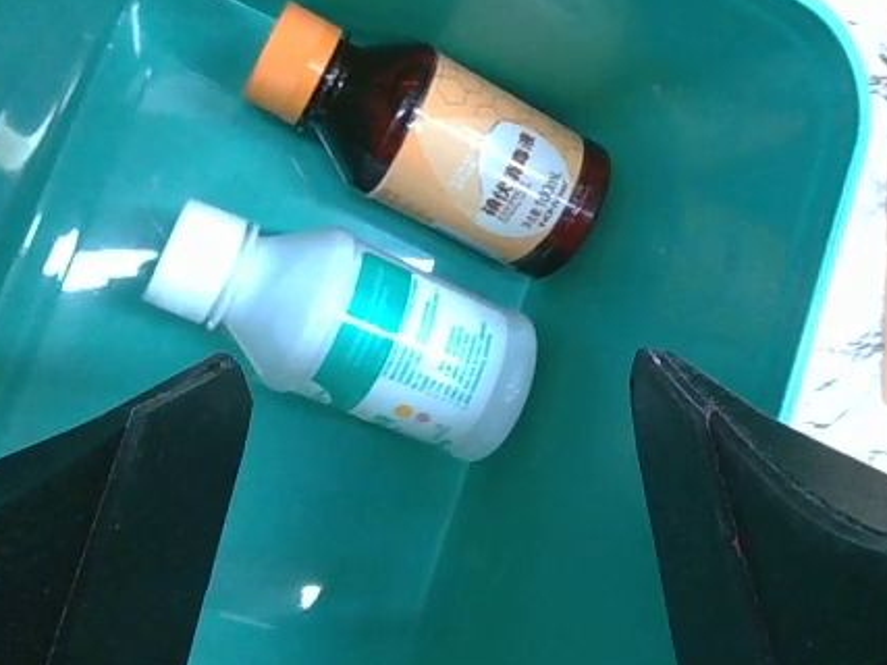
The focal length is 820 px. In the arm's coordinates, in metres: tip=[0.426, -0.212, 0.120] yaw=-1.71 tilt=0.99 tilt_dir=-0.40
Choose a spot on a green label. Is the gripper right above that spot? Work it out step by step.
Green label: pixel (366, 341)
Going straight down, the gripper lands at: (367, 358)
Gap right in the picture ≈ -0.001 m
Gap up in the picture ≈ 0.005 m
Picture right, in the arm's axes = (cos(yaw), sin(yaw)) = (cos(-1.71), sin(-1.71)) = (-0.139, -0.990)
Picture up, in the arm's axes = (-sin(yaw), cos(yaw)) = (0.990, -0.139)
Move = gap right × picture right + gap up × picture up = -0.001 × (-0.139, -0.990) + 0.005 × (0.990, -0.139) = (0.005, 0.000) m
Goal = tip + move = (0.426, -0.212) + (0.005, 0.000) = (0.431, -0.212) m
Length of the move = √(0.005² + 0.000²) = 0.005 m
Lined up (within 0.02 m)? 0.005 < 0.02, so yes
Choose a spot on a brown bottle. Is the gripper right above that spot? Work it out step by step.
Brown bottle: pixel (424, 138)
Going straight down, the gripper lands at: (367, 358)
Gap right in the picture ≈ 0.015 m
Gap up in the picture ≈ 0.056 m
Picture right, in the arm's axes = (cos(yaw), sin(yaw)) = (cos(-1.71), sin(-1.71)) = (-0.139, -0.990)
Picture up, in the arm's axes = (-sin(yaw), cos(yaw)) = (0.990, -0.139)
Move = gap right × picture right + gap up × picture up = 0.015 × (-0.139, -0.990) + 0.056 × (0.990, -0.139) = (0.053, -0.023) m
Goal = tip + move = (0.426, -0.212) + (0.053, -0.023) = (0.479, -0.235) m
Length of the move = √(0.053² + (-0.023)²) = 0.058 m
Lined up (within 0.02 m)? 0.058 ≥ 0.02, so no
